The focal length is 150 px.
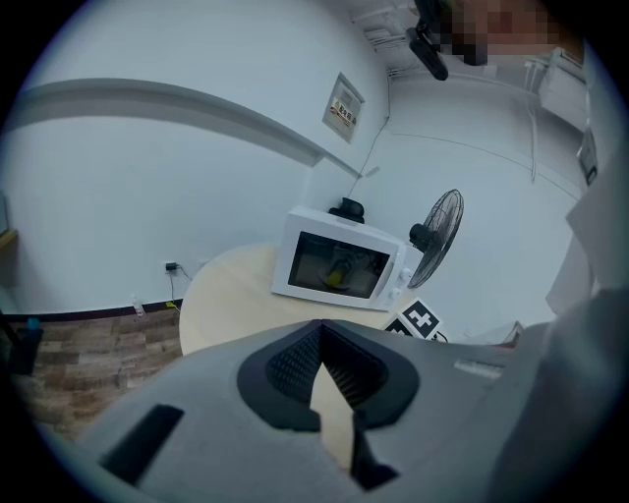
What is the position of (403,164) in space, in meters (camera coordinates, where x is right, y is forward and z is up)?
(0.959, 1.395, 0.961)

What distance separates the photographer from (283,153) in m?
1.081

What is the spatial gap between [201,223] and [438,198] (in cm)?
206.8

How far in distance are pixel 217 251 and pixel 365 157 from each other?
184.3 cm

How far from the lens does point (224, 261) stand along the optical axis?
520mm

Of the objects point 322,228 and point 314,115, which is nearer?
point 322,228

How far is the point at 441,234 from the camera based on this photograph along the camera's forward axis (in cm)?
90.8

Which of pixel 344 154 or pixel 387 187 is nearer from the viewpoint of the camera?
pixel 344 154

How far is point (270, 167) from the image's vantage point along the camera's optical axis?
1.067 metres

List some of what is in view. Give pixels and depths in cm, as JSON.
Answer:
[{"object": "fan", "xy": [438, 230], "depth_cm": 91.4}, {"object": "microwave", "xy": [339, 265], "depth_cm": 42.1}]

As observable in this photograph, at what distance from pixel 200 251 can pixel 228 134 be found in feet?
2.832

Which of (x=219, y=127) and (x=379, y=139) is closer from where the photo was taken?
(x=219, y=127)

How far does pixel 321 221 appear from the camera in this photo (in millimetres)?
365

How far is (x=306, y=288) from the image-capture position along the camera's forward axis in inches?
17.22

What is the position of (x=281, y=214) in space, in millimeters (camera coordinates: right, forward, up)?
(-338, 1338, 330)

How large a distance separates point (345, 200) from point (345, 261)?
1.317m

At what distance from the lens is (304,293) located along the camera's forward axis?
44.2 centimetres

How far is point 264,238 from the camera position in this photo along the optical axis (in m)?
1.321
